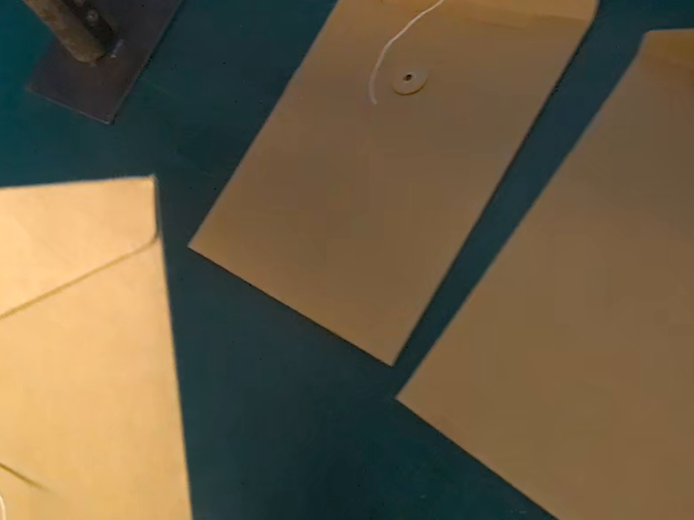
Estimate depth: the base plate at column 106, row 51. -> 56 cm.
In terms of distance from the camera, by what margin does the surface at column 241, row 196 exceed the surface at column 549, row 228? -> 6 cm.
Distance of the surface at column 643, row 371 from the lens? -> 36 cm.
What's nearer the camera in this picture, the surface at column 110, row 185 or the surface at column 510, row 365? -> The surface at column 110, row 185.
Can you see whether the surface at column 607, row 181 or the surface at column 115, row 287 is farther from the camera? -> The surface at column 607, row 181.
